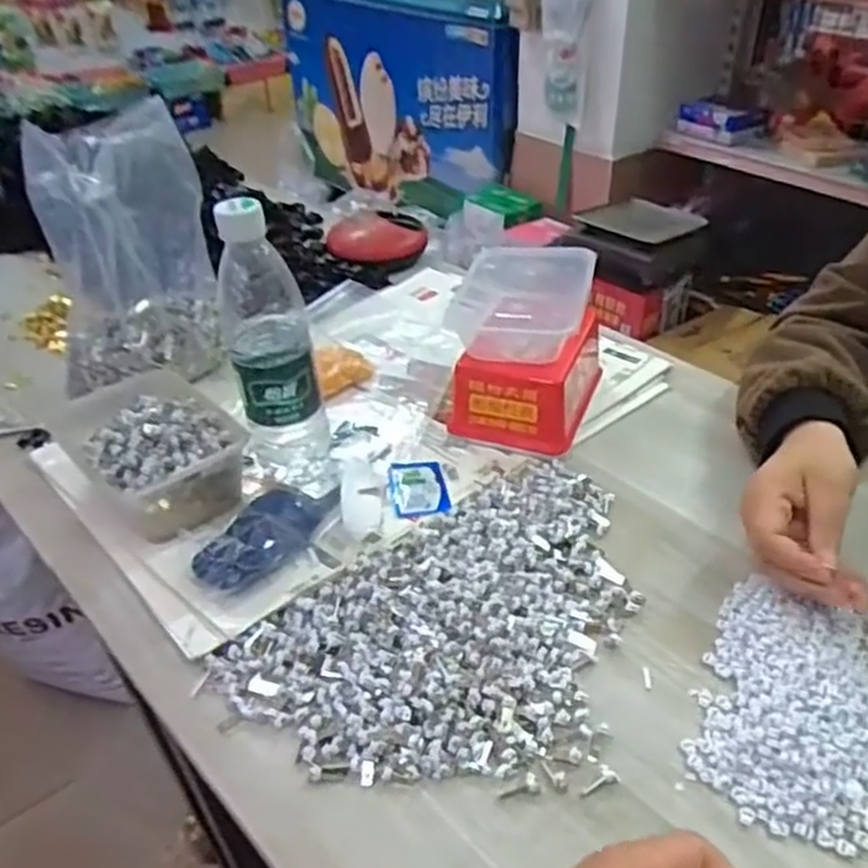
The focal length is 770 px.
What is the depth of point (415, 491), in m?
0.65
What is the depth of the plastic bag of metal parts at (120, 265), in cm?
69.4
